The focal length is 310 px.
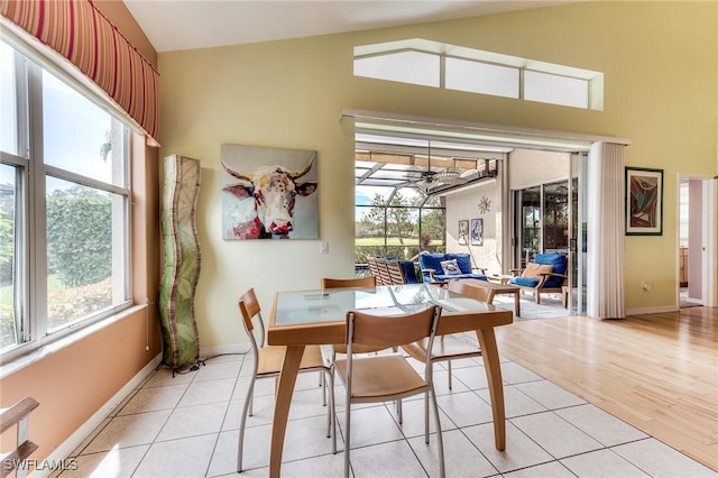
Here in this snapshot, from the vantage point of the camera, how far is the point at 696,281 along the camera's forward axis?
516 cm

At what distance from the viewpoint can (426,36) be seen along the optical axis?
138 inches

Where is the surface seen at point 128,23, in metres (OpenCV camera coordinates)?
(-1.69, -1.58, 2.26)

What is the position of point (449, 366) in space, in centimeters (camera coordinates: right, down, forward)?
(67, 95, 229)

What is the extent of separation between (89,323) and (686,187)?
10.8 meters

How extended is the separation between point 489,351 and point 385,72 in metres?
3.09

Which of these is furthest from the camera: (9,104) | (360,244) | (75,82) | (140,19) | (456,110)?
(360,244)

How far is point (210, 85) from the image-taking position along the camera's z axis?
2.92 metres

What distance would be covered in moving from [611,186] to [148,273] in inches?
215

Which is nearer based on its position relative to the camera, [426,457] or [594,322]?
[426,457]

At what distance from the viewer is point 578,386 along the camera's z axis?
2350 mm

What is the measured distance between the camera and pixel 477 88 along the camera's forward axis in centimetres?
378

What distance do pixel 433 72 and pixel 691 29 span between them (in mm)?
3976

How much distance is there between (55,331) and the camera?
166cm

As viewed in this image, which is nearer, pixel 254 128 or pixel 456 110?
pixel 254 128

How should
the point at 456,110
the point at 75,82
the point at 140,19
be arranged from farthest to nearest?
1. the point at 456,110
2. the point at 140,19
3. the point at 75,82

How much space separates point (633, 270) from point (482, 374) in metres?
3.48

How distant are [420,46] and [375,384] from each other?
12.1 ft

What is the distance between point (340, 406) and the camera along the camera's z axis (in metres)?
2.06

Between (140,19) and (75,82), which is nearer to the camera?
(75,82)

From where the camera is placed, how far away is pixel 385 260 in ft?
17.8

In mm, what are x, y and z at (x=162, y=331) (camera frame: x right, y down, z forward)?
(-1699, 799, 2662)

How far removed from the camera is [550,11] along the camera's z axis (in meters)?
3.84
